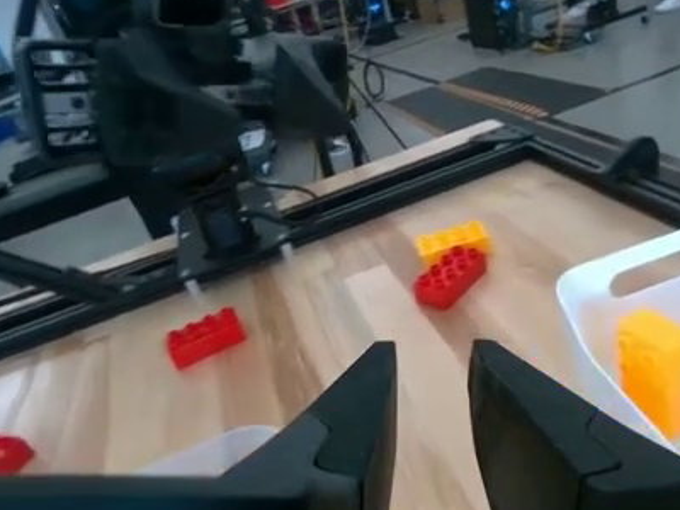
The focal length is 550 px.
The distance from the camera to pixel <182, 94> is 267 mm.
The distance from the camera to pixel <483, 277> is 465 mm.
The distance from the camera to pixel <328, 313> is 487 mm.
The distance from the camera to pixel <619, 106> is 2988 mm.
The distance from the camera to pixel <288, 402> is 403 mm.
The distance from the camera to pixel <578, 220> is 501 mm.
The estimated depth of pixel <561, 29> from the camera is 4309 mm.
